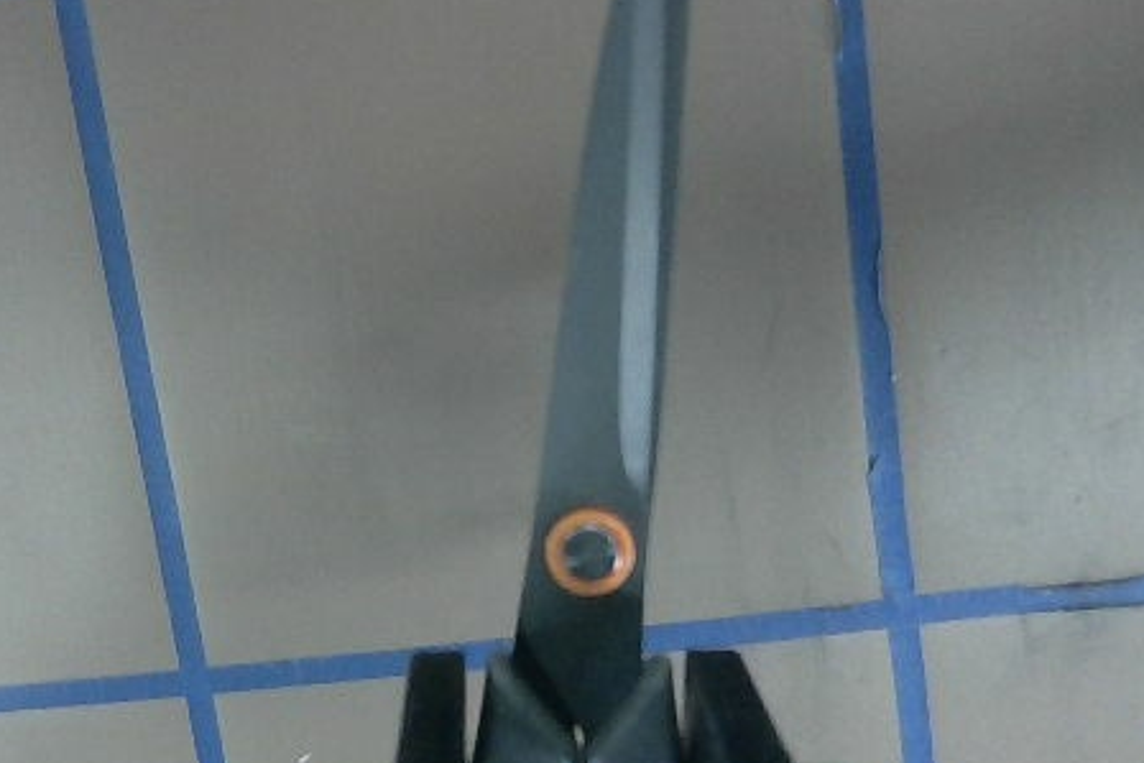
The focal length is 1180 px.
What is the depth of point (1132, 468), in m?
0.365
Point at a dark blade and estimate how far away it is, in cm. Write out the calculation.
Location: (580, 603)
Edge pixels: (566, 282), (666, 290)
Size in pixels = √((666 − 566)² + (290 − 282)²) = 100 px
Physical size ≈ 1.2 cm
Distance from the camera = focal length × physical size ÷ size in pixels = 1180 × 1.2 ÷ 100 = 14.2 cm
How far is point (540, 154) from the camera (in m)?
0.372
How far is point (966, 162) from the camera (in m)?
0.359
